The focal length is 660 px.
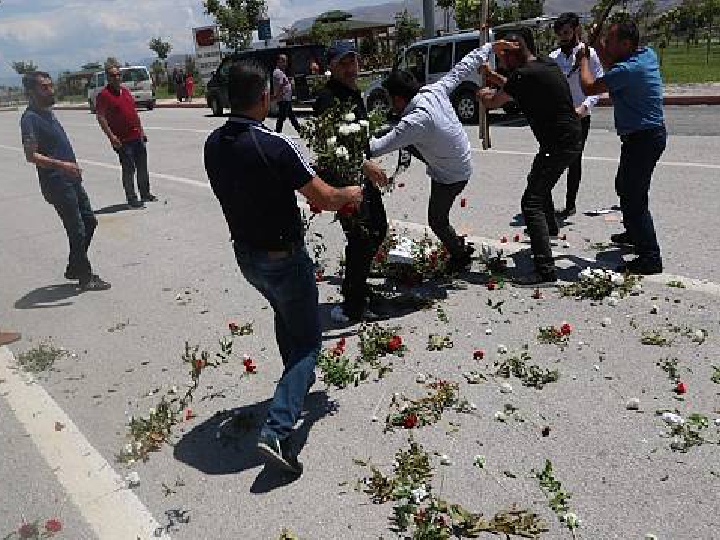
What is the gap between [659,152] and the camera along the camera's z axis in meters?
5.18

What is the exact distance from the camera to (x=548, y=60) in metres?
5.35

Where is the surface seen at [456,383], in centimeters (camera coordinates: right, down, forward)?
(57, 67, 398)

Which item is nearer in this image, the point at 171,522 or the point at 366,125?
the point at 171,522

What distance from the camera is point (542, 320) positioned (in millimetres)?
4701

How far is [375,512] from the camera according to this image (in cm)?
295

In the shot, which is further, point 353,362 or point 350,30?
point 350,30

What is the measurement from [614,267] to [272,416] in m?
3.48

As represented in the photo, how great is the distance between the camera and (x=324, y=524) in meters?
2.89

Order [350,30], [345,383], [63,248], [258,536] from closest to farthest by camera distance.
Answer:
[258,536]
[345,383]
[63,248]
[350,30]

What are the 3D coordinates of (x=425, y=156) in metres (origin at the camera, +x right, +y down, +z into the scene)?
(0.49, -0.85, 5.04)

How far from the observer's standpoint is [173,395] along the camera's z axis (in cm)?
417

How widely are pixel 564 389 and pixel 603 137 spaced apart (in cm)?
882

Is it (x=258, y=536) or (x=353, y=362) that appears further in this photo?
(x=353, y=362)

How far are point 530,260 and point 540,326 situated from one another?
1391mm

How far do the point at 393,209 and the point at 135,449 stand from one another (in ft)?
17.1

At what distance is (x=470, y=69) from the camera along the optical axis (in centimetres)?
500

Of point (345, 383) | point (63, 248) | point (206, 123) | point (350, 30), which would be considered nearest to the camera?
point (345, 383)

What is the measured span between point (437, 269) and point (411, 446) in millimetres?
2515

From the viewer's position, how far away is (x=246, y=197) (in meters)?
3.05

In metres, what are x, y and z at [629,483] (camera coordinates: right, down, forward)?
(1.19, 0.94, 3.00)

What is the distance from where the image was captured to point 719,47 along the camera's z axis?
112 ft

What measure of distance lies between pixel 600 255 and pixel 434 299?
1638mm
